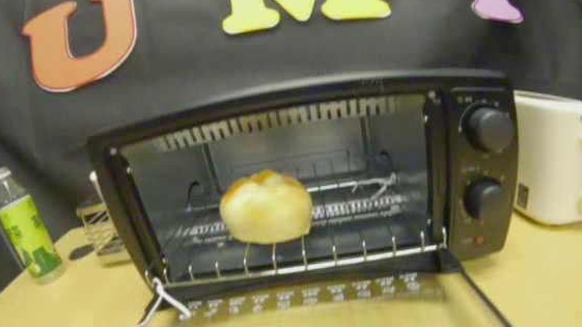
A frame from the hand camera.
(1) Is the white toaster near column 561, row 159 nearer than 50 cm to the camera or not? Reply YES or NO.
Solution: YES.
